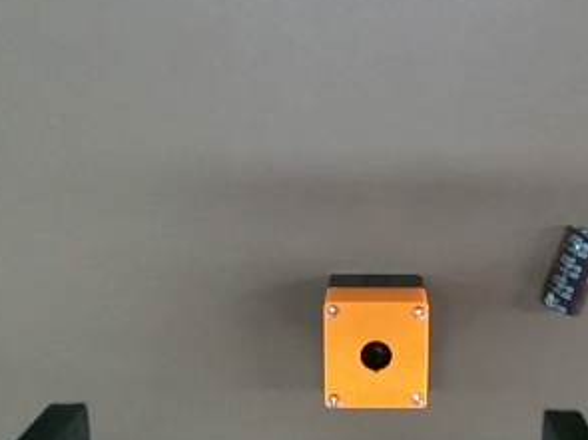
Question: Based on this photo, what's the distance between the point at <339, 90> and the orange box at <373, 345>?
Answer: 7.2in

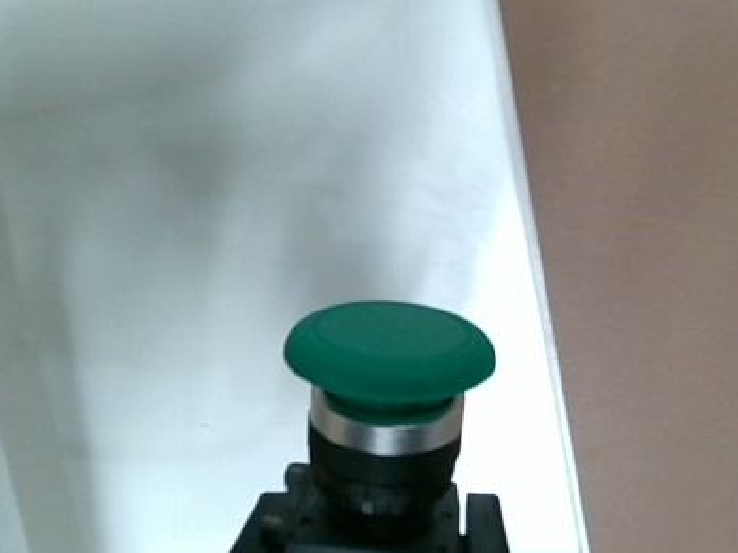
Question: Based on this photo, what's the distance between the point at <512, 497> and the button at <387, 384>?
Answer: 6.9in

